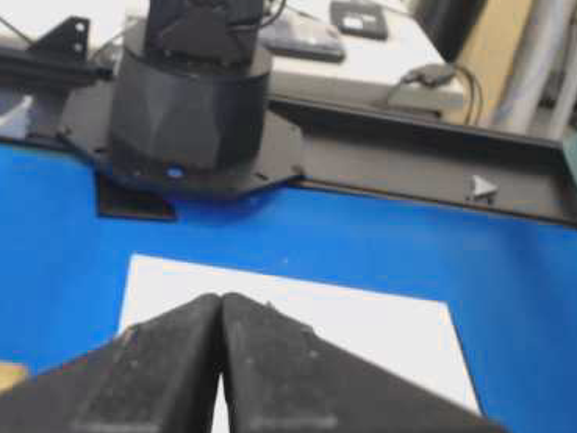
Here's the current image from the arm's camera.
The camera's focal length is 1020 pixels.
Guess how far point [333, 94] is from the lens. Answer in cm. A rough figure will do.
Roughly 106 cm
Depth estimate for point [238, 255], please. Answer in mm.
Roughly 679 mm
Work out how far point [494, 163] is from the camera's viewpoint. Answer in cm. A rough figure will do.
Roughly 92 cm
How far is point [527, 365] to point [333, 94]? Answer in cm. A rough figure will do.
Roughly 49 cm
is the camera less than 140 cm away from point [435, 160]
Yes
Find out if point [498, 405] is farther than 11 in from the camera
Yes
